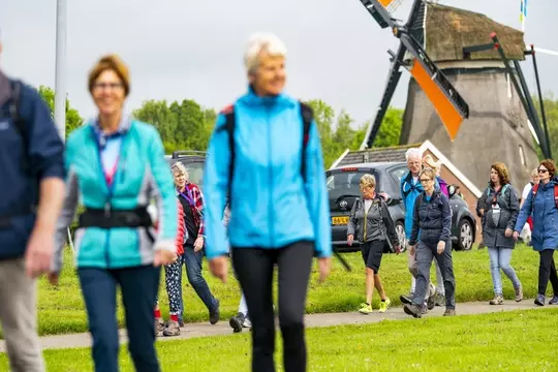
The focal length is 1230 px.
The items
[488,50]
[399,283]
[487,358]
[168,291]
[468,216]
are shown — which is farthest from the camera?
[488,50]

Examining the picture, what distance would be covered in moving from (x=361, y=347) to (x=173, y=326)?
3.11 meters

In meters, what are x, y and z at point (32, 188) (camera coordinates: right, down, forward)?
(-1.23, 0.01, 6.12)

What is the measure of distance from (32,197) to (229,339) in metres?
7.28

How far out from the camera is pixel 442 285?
17691mm

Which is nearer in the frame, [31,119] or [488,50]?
[31,119]

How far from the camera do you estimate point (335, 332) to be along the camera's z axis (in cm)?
1380

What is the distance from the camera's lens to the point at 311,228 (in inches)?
272

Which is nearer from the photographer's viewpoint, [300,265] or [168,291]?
[300,265]

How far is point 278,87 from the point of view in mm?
6825

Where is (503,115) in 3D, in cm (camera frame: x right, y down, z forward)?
(856, -270, 4656)

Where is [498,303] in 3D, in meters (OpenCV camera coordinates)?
(3.22, 1.72, 17.95)

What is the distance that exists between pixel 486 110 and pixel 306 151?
40240 millimetres

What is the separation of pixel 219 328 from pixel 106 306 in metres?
8.78

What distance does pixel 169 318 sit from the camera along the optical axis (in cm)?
1488

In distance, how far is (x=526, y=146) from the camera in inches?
1883

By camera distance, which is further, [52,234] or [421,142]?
[421,142]

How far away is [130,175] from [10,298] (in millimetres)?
918

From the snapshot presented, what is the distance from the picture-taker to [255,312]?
6855 millimetres

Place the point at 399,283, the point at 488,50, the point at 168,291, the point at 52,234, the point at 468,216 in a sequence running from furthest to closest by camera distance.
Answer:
the point at 488,50, the point at 468,216, the point at 399,283, the point at 168,291, the point at 52,234

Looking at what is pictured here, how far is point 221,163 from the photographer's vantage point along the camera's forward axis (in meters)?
6.91

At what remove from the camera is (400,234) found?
24779 mm

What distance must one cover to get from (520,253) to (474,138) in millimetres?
19783
